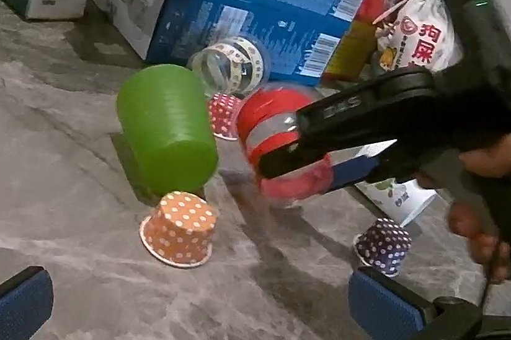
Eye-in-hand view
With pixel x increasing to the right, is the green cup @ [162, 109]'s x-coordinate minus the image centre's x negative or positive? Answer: negative
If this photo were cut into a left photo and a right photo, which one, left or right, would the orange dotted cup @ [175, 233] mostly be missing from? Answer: right
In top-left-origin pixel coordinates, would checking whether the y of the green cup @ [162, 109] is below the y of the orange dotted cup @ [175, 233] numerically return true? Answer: yes
